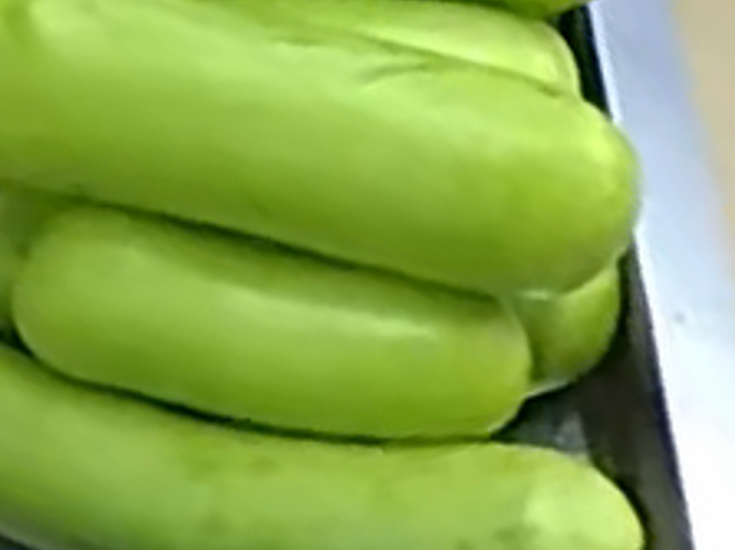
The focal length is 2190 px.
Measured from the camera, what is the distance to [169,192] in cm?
67.5

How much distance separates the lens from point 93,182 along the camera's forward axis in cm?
67.4

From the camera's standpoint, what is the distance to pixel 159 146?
66.3 centimetres

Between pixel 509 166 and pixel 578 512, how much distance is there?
11.0 cm

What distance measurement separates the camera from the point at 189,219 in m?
0.683

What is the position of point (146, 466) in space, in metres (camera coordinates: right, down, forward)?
(-0.069, 0.060, 0.691)

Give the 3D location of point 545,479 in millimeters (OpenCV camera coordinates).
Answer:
(56, 64, 683)

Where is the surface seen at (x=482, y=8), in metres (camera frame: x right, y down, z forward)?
(0.040, -0.092, 0.754)

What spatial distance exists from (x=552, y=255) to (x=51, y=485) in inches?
6.87

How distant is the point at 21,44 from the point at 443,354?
163 millimetres

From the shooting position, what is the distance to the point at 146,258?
689mm

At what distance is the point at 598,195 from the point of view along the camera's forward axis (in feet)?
2.227

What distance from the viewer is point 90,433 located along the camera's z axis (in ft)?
2.295

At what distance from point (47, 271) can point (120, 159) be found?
1.99 inches

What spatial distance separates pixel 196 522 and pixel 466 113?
152 millimetres

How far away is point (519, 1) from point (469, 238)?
4.41 inches

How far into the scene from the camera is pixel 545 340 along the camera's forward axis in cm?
74.8

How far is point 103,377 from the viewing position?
0.707m
